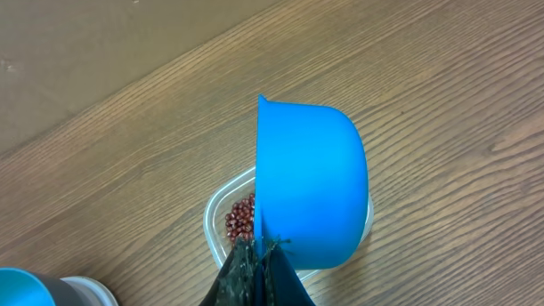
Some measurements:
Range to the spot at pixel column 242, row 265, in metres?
Its depth is about 0.073 metres.
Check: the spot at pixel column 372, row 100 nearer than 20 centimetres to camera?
no
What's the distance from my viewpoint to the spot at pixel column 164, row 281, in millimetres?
The camera is 345 millimetres from the spot at pixel column 164, row 281.
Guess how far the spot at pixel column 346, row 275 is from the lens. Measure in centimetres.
Somewhere near 31.5 centimetres.
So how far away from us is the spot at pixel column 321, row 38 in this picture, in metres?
Close to 0.446 metres.
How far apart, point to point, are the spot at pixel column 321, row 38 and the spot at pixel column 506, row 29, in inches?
Around 9.7 inches, point to point.
